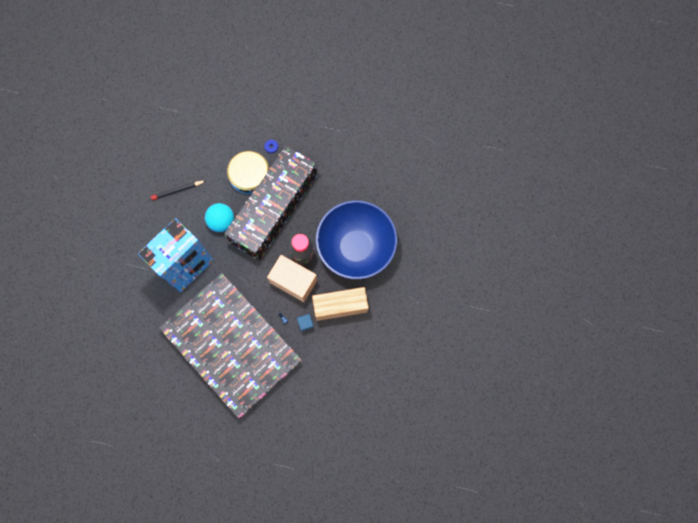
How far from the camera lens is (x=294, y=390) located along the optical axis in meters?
1.32

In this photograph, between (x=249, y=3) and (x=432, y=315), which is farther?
(x=249, y=3)

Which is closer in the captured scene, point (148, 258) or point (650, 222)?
point (148, 258)

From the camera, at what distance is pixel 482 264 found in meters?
1.38

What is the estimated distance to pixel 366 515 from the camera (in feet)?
4.15

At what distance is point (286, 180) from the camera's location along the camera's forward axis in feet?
4.40

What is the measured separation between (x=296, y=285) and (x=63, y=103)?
653 millimetres

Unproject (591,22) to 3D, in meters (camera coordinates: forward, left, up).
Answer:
(1.509, -0.540, 0.532)

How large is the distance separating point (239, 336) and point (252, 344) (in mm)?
31

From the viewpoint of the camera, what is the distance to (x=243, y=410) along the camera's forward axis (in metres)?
1.28

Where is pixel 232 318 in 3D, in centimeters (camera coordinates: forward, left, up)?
(132.1, 22.6, -11.1)

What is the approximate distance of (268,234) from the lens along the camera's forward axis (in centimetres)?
131.8

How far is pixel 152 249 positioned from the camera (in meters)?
1.21

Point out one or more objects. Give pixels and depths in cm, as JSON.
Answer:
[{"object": "box", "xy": [176, 255], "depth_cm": 121.1}, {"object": "pencil", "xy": [175, 190], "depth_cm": 139.8}]

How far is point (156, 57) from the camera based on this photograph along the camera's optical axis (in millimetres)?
1477

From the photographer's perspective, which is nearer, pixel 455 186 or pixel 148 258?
pixel 148 258

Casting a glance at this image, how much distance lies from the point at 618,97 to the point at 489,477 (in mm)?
847

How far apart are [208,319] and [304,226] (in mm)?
271
